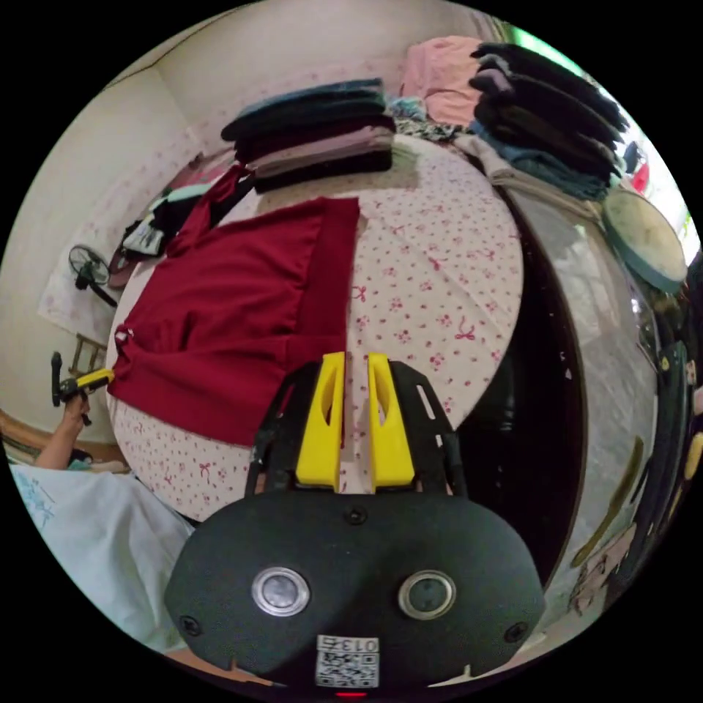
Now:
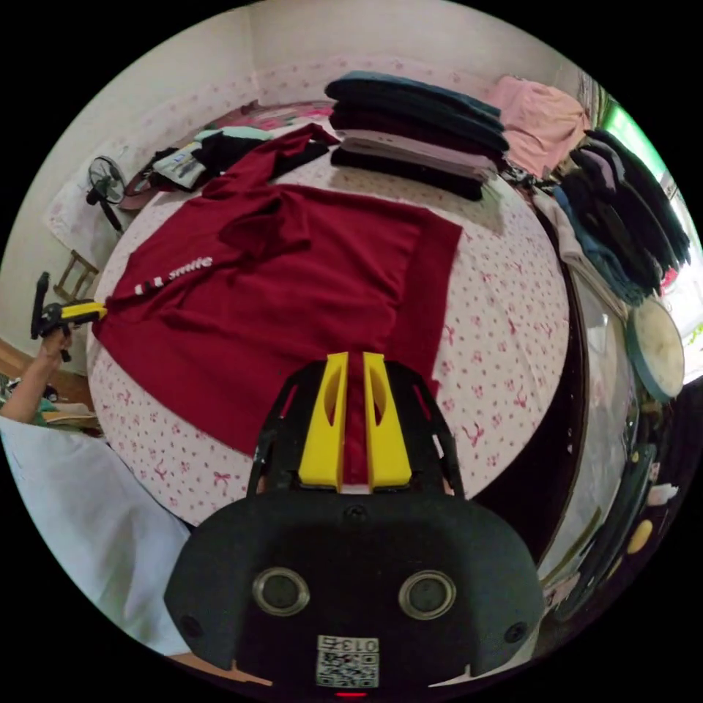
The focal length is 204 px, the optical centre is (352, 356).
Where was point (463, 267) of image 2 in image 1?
[372, 231]
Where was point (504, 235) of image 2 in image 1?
[420, 187]
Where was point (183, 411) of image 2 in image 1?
[174, 420]
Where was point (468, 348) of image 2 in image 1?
[383, 299]
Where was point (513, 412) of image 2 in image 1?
[459, 348]
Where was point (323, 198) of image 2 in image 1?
[248, 226]
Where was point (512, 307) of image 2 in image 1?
[433, 246]
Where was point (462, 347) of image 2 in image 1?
[377, 300]
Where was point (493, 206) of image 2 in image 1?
[408, 167]
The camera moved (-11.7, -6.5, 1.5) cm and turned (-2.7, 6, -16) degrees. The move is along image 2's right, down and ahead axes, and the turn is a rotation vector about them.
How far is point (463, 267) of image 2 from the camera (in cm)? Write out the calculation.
Match in image 1: (372, 231)
Lens distortion: too large to triangulate
Depth ≈ 28.0 cm
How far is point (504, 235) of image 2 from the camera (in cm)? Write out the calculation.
Match in image 1: (420, 187)
Lens distortion: too large to triangulate
Depth ≈ 31.3 cm
